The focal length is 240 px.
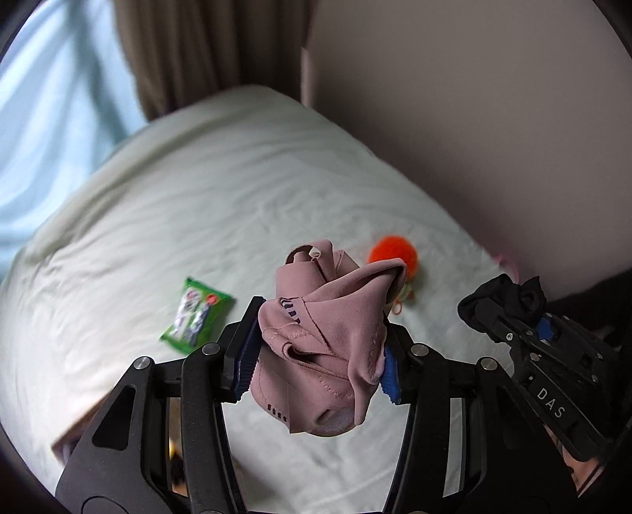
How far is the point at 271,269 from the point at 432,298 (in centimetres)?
25.6

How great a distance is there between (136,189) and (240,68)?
0.501 meters

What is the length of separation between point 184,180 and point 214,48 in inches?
17.05

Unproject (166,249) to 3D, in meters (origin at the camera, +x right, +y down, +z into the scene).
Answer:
(-0.254, 0.011, 0.357)

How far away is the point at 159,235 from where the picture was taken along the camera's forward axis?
36.7 centimetres

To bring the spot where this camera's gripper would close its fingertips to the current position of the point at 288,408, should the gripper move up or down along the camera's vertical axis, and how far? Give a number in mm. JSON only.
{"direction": "down", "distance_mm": 30}

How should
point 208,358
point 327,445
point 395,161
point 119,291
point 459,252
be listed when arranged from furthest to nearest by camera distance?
point 395,161 → point 459,252 → point 119,291 → point 327,445 → point 208,358

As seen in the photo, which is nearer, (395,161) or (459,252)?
(459,252)

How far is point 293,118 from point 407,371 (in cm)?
57.1

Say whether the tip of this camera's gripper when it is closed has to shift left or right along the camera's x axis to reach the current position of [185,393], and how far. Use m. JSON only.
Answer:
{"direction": "left", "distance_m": 0.036}

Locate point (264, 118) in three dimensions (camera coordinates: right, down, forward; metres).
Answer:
(-0.125, -0.292, 0.511)

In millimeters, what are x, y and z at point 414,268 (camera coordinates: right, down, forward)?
(140, 36, 331)

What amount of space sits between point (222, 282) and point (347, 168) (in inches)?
12.46

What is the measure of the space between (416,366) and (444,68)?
588mm

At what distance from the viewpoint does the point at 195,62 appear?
45.3 centimetres

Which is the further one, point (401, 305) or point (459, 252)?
point (459, 252)

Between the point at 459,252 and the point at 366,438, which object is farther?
the point at 459,252

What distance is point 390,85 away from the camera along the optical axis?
517 millimetres

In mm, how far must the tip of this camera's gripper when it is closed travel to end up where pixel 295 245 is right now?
253

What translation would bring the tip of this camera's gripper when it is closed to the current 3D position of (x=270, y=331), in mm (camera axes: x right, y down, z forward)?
(-16, -4, -51)

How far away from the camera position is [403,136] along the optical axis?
59.7 centimetres

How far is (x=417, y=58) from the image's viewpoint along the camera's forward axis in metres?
0.411

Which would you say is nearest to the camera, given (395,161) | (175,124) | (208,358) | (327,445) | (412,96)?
(208,358)

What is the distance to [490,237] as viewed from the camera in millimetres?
554

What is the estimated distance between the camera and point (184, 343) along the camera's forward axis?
268 millimetres

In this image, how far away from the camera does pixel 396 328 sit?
86 millimetres

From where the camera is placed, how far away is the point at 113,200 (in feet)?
1.247
